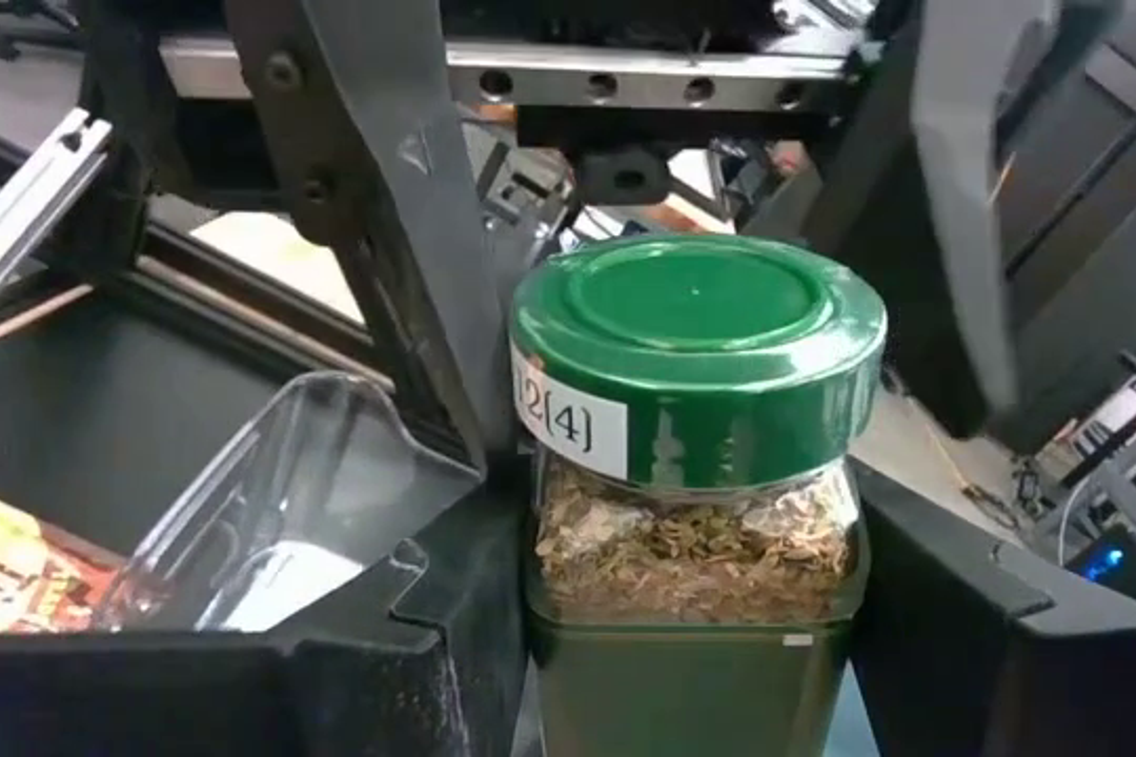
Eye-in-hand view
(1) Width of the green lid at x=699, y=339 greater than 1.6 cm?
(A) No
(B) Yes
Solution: B
